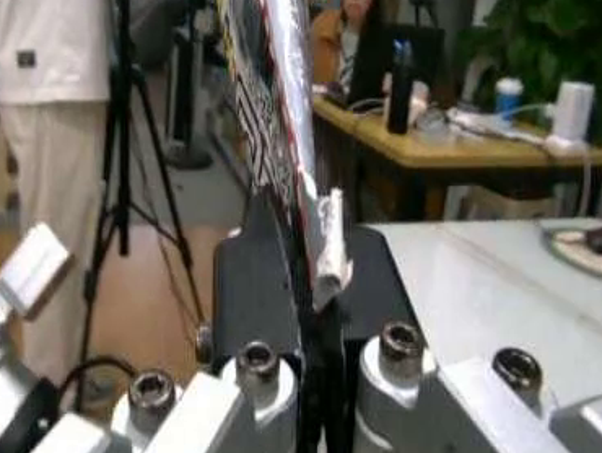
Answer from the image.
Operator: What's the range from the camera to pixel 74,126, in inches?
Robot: 48.3 in or so.
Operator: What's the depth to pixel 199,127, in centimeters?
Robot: Approximately 451.3 cm.
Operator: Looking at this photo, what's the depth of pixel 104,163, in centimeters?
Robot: It's 135.7 cm away.
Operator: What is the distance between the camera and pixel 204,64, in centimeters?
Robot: The depth is 479.5 cm.
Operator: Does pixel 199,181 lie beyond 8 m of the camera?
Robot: no
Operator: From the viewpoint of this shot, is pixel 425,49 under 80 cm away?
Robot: no
